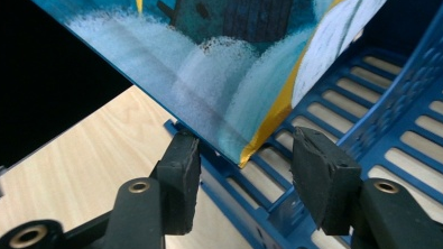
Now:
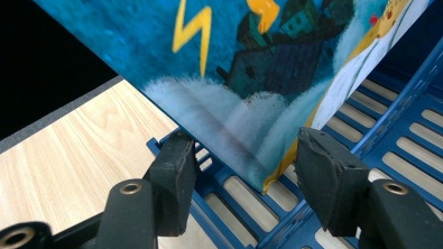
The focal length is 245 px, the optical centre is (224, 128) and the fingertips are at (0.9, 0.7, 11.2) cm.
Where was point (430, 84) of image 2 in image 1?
out of view
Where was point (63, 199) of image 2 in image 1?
[93, 187]
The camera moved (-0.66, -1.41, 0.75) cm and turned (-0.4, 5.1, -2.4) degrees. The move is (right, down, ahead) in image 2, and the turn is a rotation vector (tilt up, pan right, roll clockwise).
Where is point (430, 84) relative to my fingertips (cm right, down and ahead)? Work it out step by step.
Match in image 1: out of view, so can't triangulate
Depth ≈ 24.6 cm
Right of the camera ≈ 20.9 cm
Down from the camera ≈ -4.5 cm
Offset = (right, down, depth) - fingertips = (20.9, -4.5, 24.6) - (0.9, 0.7, 11.2) = (20.0, -5.2, 13.4) cm
Would the fingertips close on that exact spot? no
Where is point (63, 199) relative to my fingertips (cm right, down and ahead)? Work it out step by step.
Match in image 1: (93, 187)
Lens distortion: small
With the camera's turn undone = (93, 187) rotated by (0.4, -5.1, 2.4) degrees = (61, 182)
Shift in y = 182 - 199 = -17 px
Pixels from centre = 182 - 128 = 54 px
Depth = (focal length * move down - pixels from centre * move ahead) / shift = (245 * (-1.41) - 54 * 0.75) / (-17) = (-345.45 - 40.5) / (-17) = -385.95 / (-17) = 22.7 cm
Right of the camera ≈ -15.2 cm
Down from the camera ≈ 6.6 cm
Offset = (right, down, depth) - fingertips = (-15.2, 6.6, 22.7) - (0.9, 0.7, 11.2) = (-16.1, 5.9, 11.5) cm
Would the fingertips close on that exact spot? no
